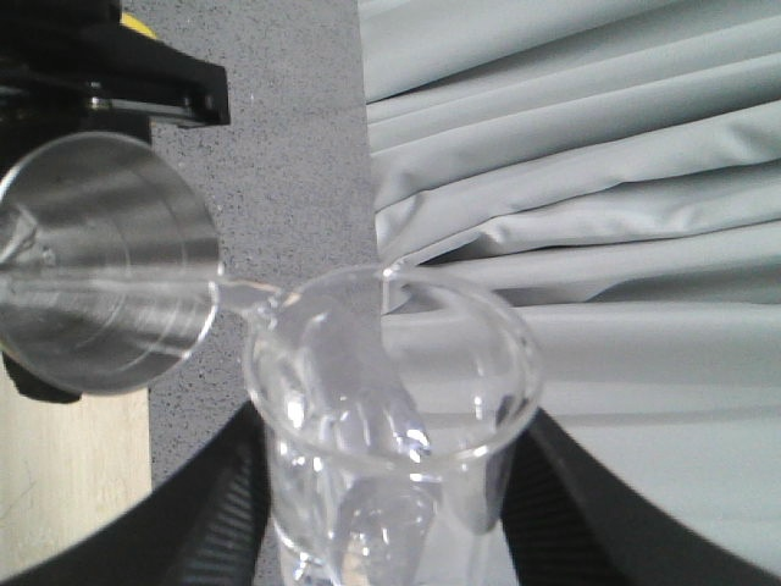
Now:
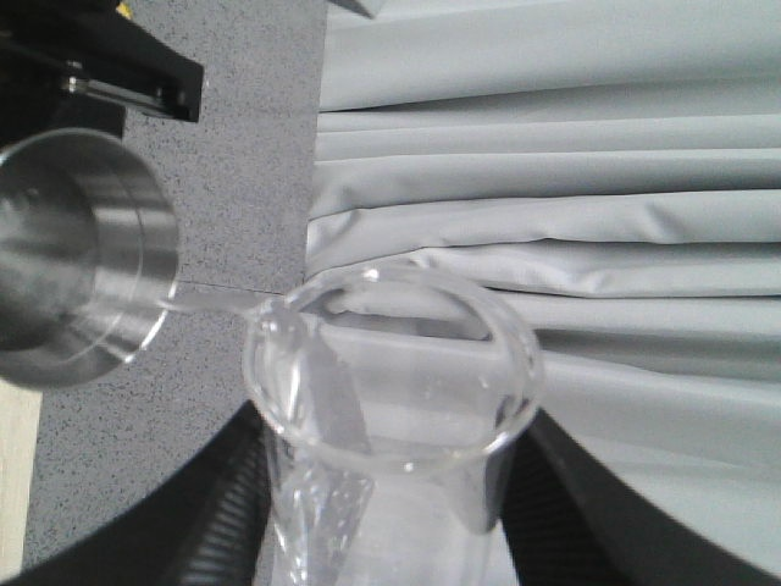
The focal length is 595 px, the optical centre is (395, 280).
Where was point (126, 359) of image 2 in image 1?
[183, 357]
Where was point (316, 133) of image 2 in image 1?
[367, 125]
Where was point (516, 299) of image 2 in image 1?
[601, 253]
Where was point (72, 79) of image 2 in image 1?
[94, 100]
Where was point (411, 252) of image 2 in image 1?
[481, 224]
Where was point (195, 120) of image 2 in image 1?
[227, 122]
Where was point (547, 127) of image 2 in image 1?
[603, 66]
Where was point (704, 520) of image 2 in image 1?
out of view
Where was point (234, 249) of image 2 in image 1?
[307, 253]
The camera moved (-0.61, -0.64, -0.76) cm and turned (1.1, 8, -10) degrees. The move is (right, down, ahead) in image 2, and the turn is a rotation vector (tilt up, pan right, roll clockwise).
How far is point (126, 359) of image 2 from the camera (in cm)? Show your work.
Match in image 1: (183, 357)
Lens distortion: small
With the camera's turn undone = (183, 357) rotated by (-1.1, -8, 10) degrees = (71, 326)
Shift in x = 71 - 126 = -55 px
Pixels from centre = 71 - 395 = -324 px
Depth = (focal length * move right - pixels from centre * move ahead) / shift = (595 * (-0.61) - (-324) * (-0.76)) / (-55) = (-362.95 - 246.24) / (-55) = -609.19 / (-55) = 11.1 cm
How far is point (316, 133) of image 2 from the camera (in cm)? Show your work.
Match in image 1: (367, 125)
Lens distortion: small
With the camera's turn undone = (367, 125) rotated by (-1.1, -8, 10) degrees = (310, 125)
Shift in y = 125 - 133 = -8 px, too small to triangulate
Estimated depth ≈ 64.3 cm
